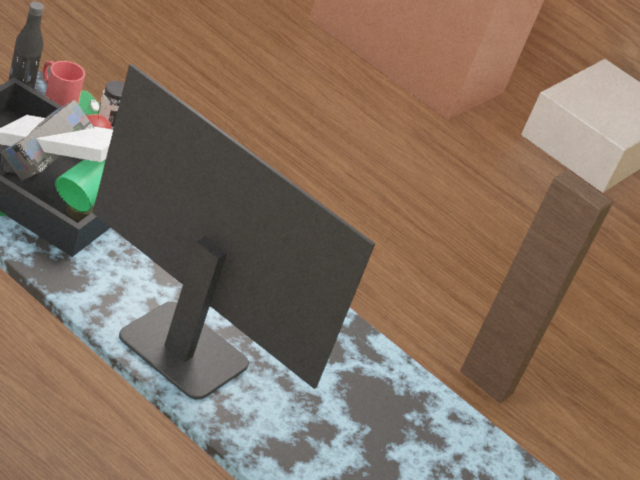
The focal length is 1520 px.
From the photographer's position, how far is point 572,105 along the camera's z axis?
17.920 feet

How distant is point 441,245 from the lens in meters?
4.952

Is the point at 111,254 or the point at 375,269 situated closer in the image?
the point at 111,254

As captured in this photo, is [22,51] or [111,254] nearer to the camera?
[111,254]

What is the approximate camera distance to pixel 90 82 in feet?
16.672

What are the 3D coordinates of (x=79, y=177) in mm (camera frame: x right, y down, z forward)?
(-485, -126, 3070)

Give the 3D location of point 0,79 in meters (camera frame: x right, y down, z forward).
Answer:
(-1.040, -0.523, 4.953)

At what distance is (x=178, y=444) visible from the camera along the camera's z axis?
13.051 ft

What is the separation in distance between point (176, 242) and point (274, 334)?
0.847ft

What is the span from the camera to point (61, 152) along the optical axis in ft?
10.106

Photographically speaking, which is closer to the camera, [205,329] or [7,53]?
[205,329]

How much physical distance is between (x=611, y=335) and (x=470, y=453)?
6.570 ft

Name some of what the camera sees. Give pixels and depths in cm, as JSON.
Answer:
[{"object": "box", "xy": [31, 150], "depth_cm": 307.0}, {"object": "bottle", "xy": [28, 48], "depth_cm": 331.1}]

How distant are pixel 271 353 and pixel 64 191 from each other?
636 mm

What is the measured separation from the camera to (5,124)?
10.856ft

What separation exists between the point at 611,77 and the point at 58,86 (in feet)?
9.470

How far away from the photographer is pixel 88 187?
10.073 feet

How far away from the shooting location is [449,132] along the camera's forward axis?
17.958 feet
